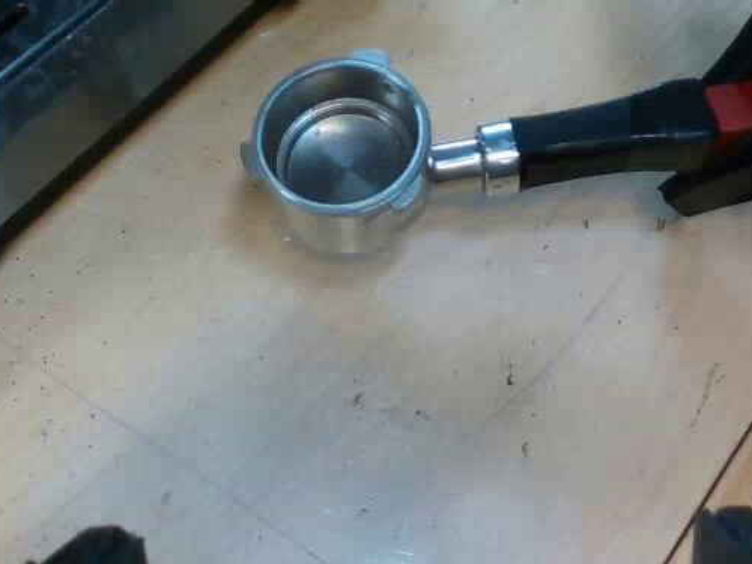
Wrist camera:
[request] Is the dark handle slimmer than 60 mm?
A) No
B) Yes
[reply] B) Yes
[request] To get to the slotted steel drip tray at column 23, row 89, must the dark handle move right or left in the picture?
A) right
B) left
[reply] B) left
